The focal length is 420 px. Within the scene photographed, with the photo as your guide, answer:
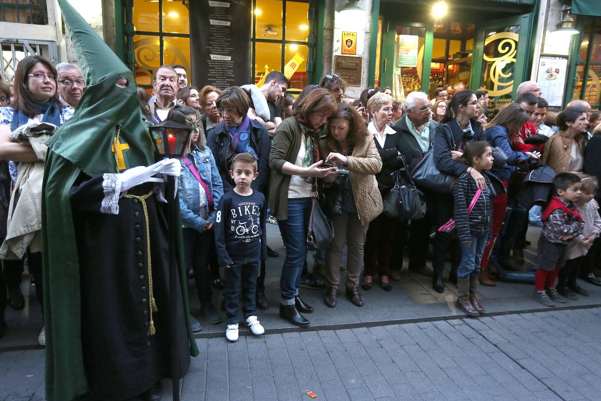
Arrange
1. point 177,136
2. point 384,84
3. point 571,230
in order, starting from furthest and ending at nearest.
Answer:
point 384,84 → point 571,230 → point 177,136

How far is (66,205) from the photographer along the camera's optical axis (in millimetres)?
2359

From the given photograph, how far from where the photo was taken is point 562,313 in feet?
14.2

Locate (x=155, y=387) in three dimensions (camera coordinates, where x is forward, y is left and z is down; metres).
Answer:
(2.83, 0.98, 1.26)

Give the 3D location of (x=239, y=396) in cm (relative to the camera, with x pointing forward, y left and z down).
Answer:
(284, 41, 133)

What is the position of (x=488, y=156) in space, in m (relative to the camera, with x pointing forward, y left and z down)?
(4.11, -1.84, -0.43)

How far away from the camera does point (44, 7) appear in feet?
22.5

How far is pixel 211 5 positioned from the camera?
7.19 metres

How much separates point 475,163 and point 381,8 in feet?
18.1

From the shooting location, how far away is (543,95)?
28.6 feet

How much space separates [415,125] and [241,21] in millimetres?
4247

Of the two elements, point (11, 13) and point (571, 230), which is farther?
point (11, 13)

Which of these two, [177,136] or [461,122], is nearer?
[177,136]

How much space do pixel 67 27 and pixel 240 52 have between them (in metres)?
5.28

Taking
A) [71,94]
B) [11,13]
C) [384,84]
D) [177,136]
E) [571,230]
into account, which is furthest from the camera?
[384,84]

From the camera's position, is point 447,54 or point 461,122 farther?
point 447,54

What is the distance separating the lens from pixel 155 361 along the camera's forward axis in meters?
2.74

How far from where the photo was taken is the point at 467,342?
12.0ft

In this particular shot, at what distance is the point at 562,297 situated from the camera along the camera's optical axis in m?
4.62

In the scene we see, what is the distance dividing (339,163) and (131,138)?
176cm

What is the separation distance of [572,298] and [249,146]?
3.87 m

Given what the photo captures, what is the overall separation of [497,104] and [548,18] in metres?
1.87

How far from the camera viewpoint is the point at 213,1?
7.19 meters
